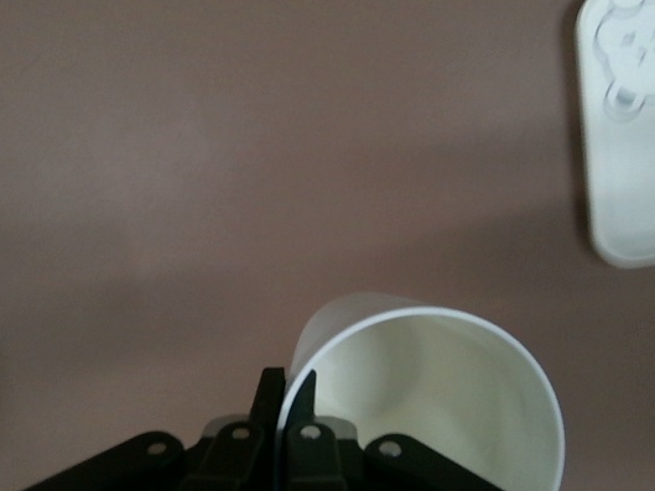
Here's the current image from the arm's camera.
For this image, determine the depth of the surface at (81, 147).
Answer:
~14.9 in
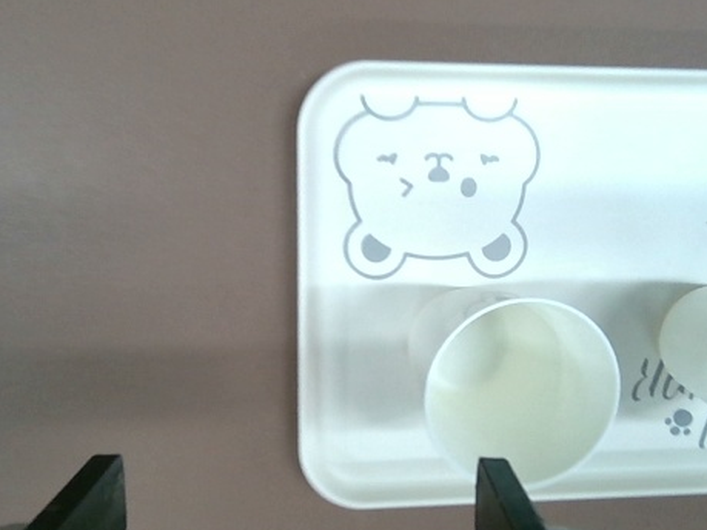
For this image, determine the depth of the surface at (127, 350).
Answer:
~11.6 in
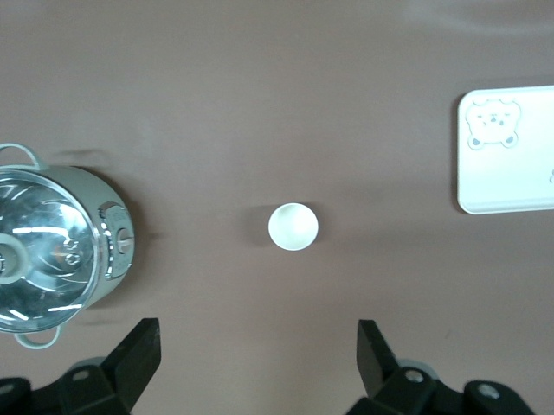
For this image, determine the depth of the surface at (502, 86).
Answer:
~23.6 in
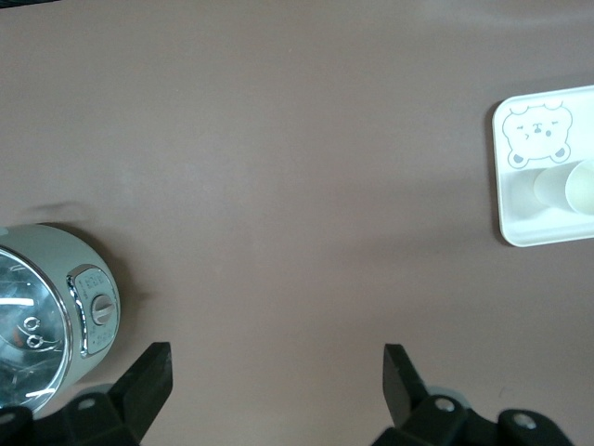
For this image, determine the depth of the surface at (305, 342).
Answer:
~22.5 in
